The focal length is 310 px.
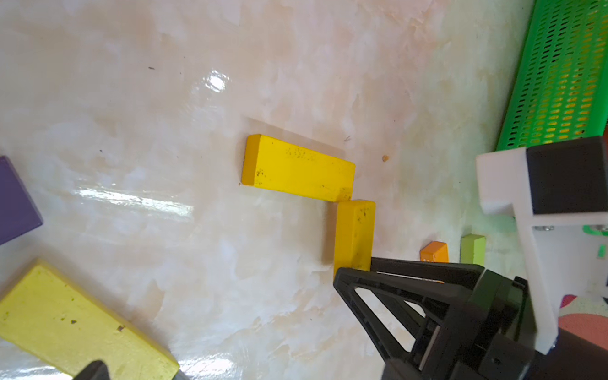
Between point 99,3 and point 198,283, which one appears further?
point 198,283

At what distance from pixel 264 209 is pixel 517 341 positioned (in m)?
0.143

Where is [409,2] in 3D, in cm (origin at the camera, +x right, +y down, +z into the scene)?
(9.1, -15.8, 30.4)

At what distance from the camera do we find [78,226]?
0.130 metres

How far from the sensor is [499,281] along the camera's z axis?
0.195m

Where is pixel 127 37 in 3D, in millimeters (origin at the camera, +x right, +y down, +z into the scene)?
(-88, -71, 142)

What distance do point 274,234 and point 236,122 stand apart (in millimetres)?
75

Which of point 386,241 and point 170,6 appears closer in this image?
point 170,6

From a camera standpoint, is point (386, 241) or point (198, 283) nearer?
point (198, 283)

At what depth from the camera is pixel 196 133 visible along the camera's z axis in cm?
16.9

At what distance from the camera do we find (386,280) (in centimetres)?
20.2

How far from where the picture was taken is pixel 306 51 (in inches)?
8.80

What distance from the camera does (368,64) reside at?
0.270 m

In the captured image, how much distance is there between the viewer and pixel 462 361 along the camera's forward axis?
0.171m

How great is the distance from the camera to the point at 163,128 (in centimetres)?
15.6

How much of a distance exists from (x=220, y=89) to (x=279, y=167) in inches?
2.22

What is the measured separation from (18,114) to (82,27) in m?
0.047

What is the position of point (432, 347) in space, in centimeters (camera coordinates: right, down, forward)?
(6.7, 8.0, 17.9)

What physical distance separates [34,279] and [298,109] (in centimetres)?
17.8

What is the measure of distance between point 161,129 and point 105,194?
0.140ft

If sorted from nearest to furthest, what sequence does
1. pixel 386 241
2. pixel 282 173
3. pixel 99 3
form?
pixel 99 3
pixel 282 173
pixel 386 241

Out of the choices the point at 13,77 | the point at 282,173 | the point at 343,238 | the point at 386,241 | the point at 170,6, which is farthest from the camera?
the point at 386,241

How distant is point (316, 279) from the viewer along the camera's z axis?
0.794ft
